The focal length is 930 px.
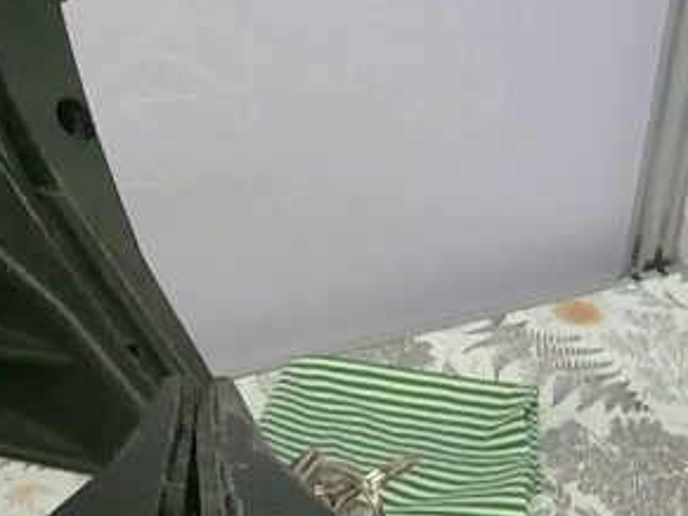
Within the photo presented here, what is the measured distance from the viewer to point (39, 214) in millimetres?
170

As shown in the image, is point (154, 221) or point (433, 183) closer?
point (154, 221)

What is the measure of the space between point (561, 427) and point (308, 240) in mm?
249

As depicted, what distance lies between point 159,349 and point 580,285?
813mm

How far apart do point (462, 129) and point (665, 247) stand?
0.867 ft

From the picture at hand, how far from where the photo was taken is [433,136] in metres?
0.790

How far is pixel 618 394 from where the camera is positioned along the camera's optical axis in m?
0.717

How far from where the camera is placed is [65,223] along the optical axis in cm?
17.3

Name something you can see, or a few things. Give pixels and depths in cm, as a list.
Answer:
- green-and-white striped cloth (445,443): 63.8 cm

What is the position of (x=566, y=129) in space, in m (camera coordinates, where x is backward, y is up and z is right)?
(-0.847, 0.112, 0.190)

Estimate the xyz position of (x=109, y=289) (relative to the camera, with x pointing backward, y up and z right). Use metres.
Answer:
(-0.170, -0.006, -0.044)

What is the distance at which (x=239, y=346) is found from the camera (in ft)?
2.626

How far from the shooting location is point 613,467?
0.643m

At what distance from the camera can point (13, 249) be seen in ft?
0.535

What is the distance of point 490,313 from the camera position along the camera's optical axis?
32.30 inches

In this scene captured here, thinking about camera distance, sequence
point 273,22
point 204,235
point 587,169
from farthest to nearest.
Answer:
point 587,169
point 204,235
point 273,22

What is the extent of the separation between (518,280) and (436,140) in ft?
0.599

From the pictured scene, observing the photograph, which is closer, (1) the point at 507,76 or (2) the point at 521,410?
(2) the point at 521,410
